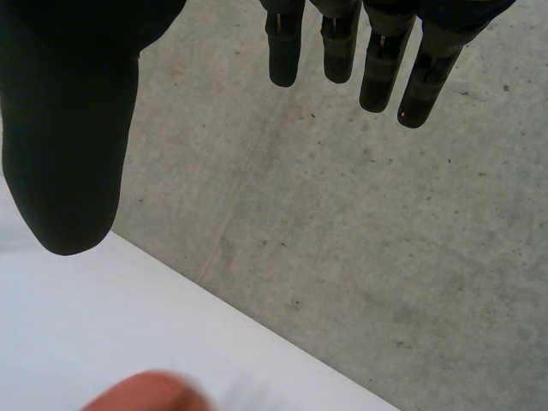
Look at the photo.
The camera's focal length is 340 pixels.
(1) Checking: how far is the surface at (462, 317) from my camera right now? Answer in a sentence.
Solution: The z-distance from the camera to the surface at (462, 317) is 589 mm.
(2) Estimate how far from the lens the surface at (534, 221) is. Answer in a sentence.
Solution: The surface at (534, 221) is at a depth of 560 mm.
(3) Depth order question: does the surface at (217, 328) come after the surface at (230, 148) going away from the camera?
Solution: No
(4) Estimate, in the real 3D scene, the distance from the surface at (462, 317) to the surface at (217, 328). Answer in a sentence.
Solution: From the surface at (462, 317) to the surface at (217, 328) it is 433 mm.
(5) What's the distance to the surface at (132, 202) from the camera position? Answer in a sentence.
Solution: As far as I can tell, the surface at (132, 202) is 790 mm from the camera.
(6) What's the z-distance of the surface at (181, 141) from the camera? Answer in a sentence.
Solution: Measured from the camera, the surface at (181, 141) is 756 mm away.
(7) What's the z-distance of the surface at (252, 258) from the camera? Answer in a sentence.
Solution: The surface at (252, 258) appears at a camera distance of 703 mm.
